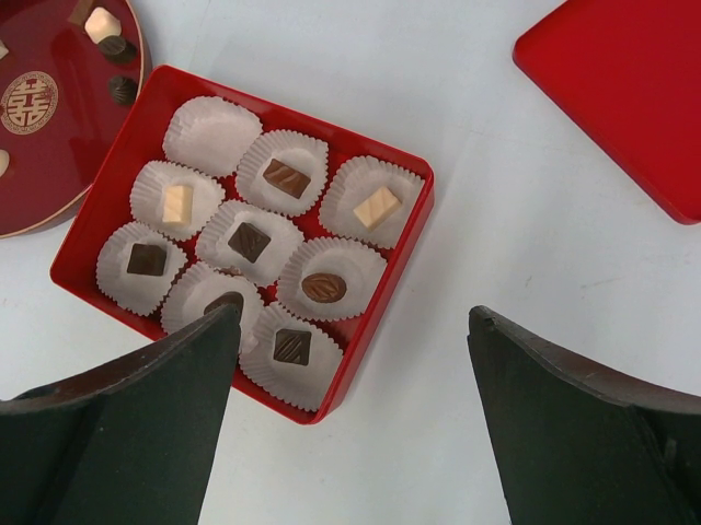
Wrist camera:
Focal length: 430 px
Question: Do we move right or left to line up with the red plate near (x=59, y=128)? Answer in a sentence.
Answer: To center on the red plate near (x=59, y=128), the arm must translate left.

Question: Give the horizontal offset in the image from the fingertips to the red box near (x=171, y=86). Answer in a sentence.
Answer: To line the gripper up with the red box near (x=171, y=86), it needs to move 0.155 metres left.

Question: Give me the depth of the red plate near (x=59, y=128). Answer in a sentence.
Answer: From the viewpoint of this photo, the red plate near (x=59, y=128) is 0.426 metres away.

